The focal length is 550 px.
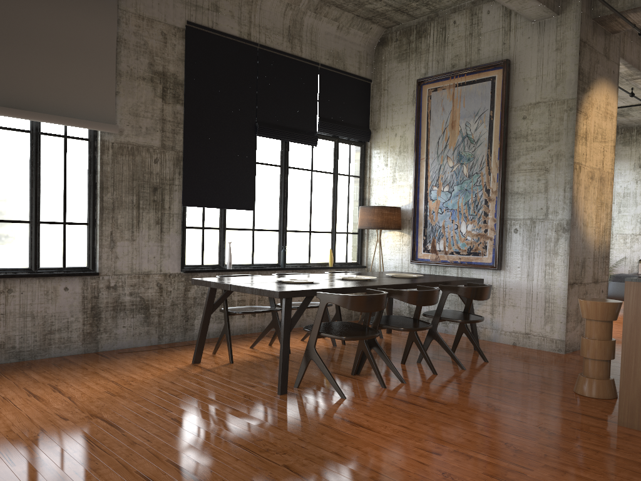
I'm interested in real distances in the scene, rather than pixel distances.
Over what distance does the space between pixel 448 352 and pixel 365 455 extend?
9.90 feet

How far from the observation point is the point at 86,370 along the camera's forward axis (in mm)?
6037

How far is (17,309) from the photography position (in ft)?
20.7

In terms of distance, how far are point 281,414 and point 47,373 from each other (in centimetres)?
278

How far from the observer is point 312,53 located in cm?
914

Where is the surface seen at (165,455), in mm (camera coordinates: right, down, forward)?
(-1068, 1354, 3824)

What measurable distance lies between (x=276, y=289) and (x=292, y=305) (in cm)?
209

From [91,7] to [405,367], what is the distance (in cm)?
570

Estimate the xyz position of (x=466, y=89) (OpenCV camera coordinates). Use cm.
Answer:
(228, -264, 871)

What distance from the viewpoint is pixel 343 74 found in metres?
9.66

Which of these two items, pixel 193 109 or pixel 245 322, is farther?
pixel 245 322

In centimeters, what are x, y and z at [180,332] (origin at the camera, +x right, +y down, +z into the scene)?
(-195, 103, 773)

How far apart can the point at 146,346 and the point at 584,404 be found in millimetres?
5280

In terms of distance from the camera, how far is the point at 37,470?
3530mm

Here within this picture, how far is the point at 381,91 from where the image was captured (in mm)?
10043

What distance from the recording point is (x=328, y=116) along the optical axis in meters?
9.48

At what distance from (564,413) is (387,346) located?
308 cm

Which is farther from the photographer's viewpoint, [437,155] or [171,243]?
[437,155]

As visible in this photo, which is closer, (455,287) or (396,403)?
(396,403)

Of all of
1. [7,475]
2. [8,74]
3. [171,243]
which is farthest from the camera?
[171,243]

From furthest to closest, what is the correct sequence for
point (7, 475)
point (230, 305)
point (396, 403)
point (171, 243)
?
1. point (230, 305)
2. point (171, 243)
3. point (396, 403)
4. point (7, 475)

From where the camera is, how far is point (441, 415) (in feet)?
15.9

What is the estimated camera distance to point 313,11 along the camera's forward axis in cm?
894
